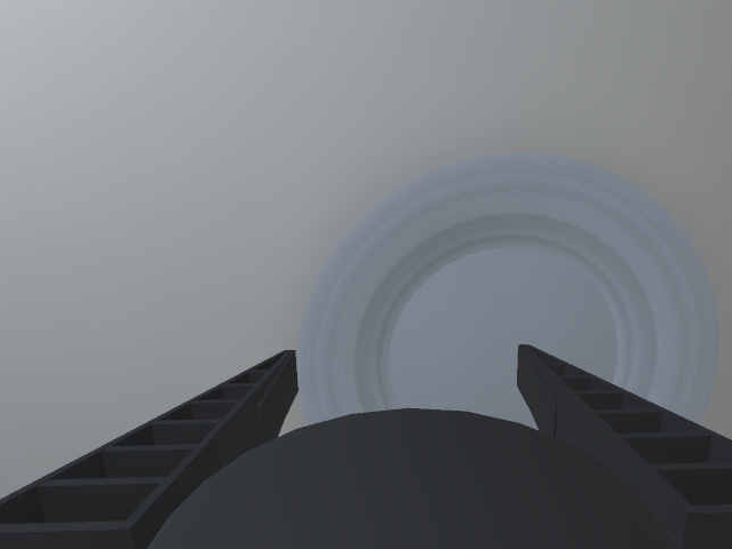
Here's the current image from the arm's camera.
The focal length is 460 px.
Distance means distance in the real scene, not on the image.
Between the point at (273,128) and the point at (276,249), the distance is 6 centimetres.
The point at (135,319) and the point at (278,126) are 13 centimetres apart.
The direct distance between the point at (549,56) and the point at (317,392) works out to 20 centimetres.
